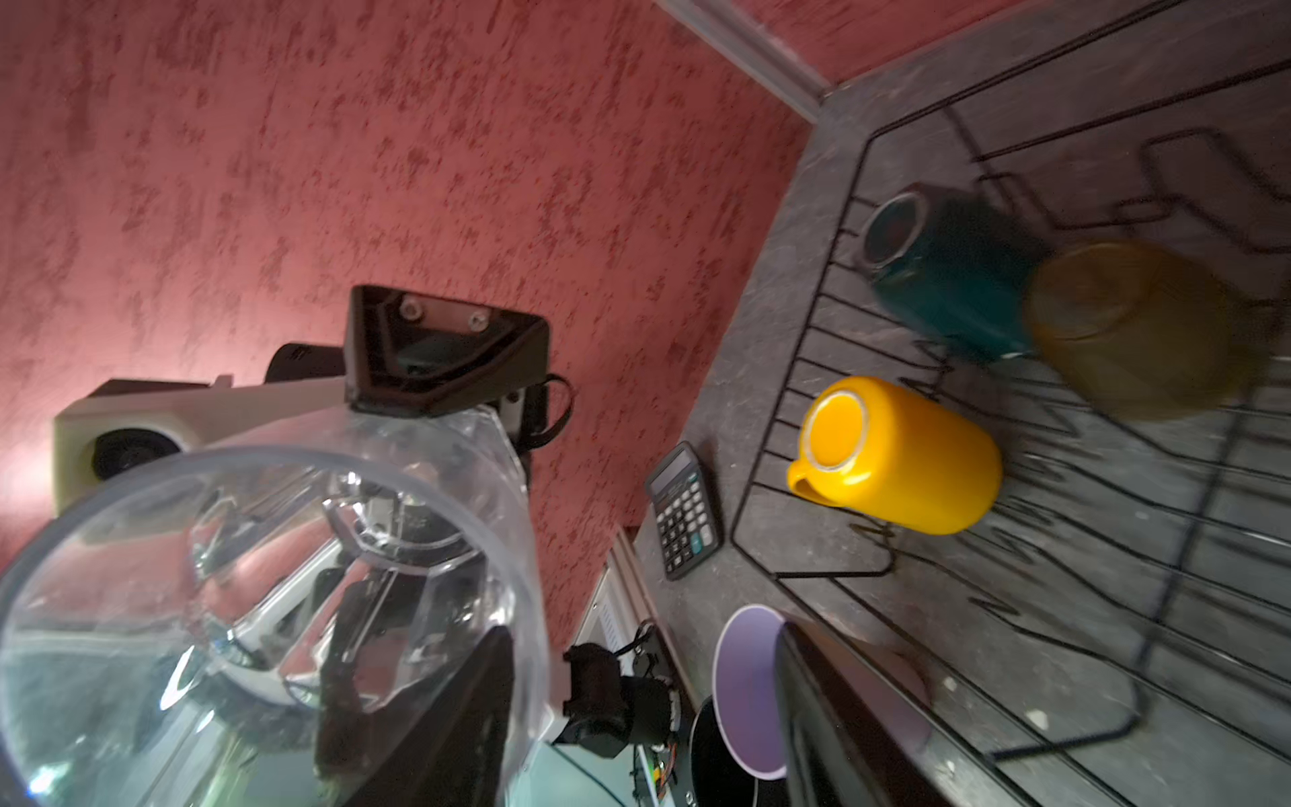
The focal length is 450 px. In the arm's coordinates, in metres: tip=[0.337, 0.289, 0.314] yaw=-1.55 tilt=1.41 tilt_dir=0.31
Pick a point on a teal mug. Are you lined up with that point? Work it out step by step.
Teal mug: pixel (951, 272)
Spot straight below the gripper: (1221, 775)
Offset right in the image ≈ 0.057 m (as if seen from straight overhead; perspective puts the point's pixel left of the landing spot)
Offset up in the image ≈ 0.203 m
Image right, in the arm's axes = (cos(yaw), sin(yaw)) = (cos(-1.55), sin(-1.55)) = (0.021, -1.000)
Image up, in the arm's axes = (-sin(yaw), cos(yaw)) = (1.000, 0.021)
Move = offset right × image right + offset up × image up = 0.057 × (0.021, -1.000) + 0.203 × (1.000, 0.021) = (0.204, -0.053) m
Target = tip + move = (0.337, 0.289) + (0.204, -0.053) = (0.541, 0.236) m
Length of the move = √(0.204² + (-0.053)²) = 0.211 m
Lined up (within 0.02 m)? 0.211 ≥ 0.02, so no
